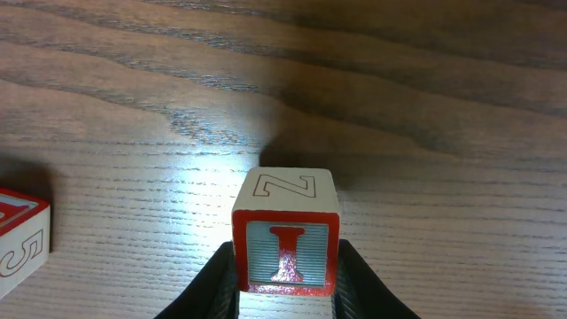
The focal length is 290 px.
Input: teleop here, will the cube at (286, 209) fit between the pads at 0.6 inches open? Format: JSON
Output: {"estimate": false}
